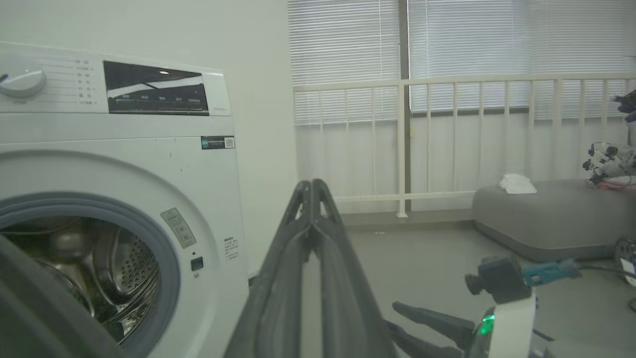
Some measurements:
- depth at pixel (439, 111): 68.1in
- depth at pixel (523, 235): 46.4in
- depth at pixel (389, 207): 75.2in
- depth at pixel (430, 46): 67.2in
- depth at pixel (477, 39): 64.7in
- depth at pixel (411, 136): 70.6in
